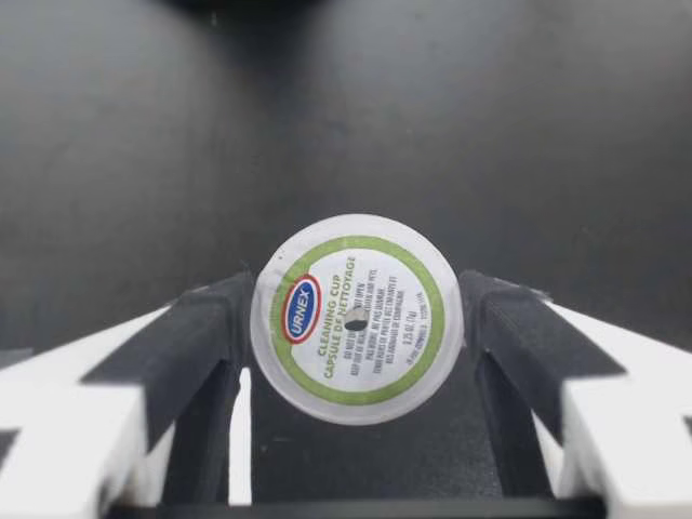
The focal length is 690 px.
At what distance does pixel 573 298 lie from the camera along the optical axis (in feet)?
1.125

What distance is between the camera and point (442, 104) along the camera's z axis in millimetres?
410

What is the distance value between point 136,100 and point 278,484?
244 millimetres

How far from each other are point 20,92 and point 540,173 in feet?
1.014

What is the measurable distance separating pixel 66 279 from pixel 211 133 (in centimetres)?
11.5

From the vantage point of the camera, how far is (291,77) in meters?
0.421

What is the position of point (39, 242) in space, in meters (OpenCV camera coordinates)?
(-0.169, -0.007, 0.356)

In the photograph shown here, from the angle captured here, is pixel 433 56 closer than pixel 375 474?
No

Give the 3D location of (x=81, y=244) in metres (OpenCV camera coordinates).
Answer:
(-0.148, -0.006, 0.355)

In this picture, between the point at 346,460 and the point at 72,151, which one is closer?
the point at 346,460

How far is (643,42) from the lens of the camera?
441mm

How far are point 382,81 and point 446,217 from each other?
0.106 metres

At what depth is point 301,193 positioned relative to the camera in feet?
1.229

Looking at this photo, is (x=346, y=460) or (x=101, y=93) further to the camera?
(x=101, y=93)

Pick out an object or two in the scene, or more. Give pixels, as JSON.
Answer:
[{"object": "capsule", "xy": [357, 311]}]

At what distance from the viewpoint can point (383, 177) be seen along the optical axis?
0.381 metres

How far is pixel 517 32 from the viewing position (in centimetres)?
44.5

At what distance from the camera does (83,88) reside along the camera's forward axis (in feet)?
1.358
